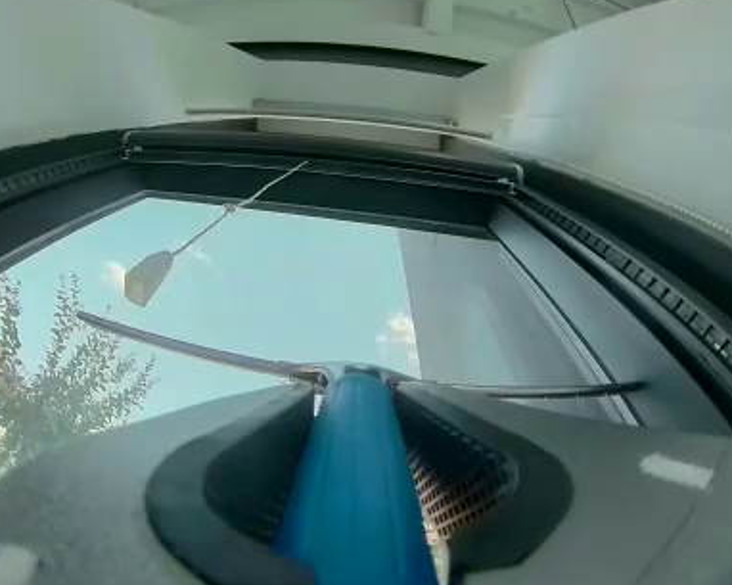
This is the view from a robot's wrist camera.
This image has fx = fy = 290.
> Please tell me the depth of the point at (558, 327) as seen from the camera.
a. 27.4 centimeters
b. 59.3 centimeters
a
> Can you estimate how far the point at (342, 163) is from the point at (114, 211)?
a. 40.1 centimeters
b. 9.4 centimeters
c. 19.4 centimeters
a
> Say whether the point at (359, 175) is located less than 80 centimeters from the camera that shot this.
a. Yes
b. No
a
> Depth of the point at (138, 54) from the viewer?
a. 3.4 centimeters
b. 7.4 centimeters
c. 34.1 centimeters
d. 15.9 centimeters
c
> Give me the difference in range between the point at (114, 211) and the point at (591, 173), the first being farther.
a. 7.9 centimeters
b. 2.8 centimeters
c. 4.7 centimeters
d. 1.7 centimeters
a
> Give me the range from the camera to the point at (342, 163).
a. 37.5 centimeters
b. 190.2 centimeters
c. 64.5 centimeters
d. 110.7 centimeters
a
> Could you work out the distance between the point at (359, 175) and the point at (558, 327)?
a. 18.9 centimeters
b. 30.7 centimeters
c. 11.7 centimeters
d. 7.2 centimeters
b
